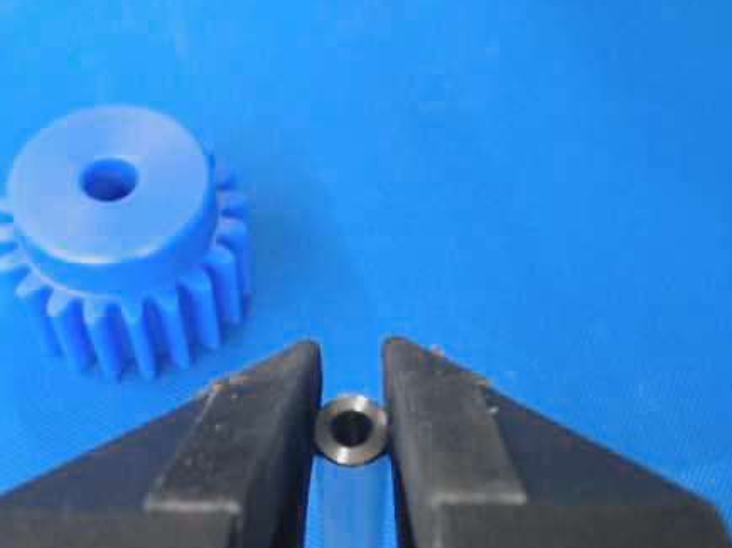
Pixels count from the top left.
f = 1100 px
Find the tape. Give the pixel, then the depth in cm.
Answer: tape not found
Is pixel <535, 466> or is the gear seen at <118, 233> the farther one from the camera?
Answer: gear seen at <118, 233>
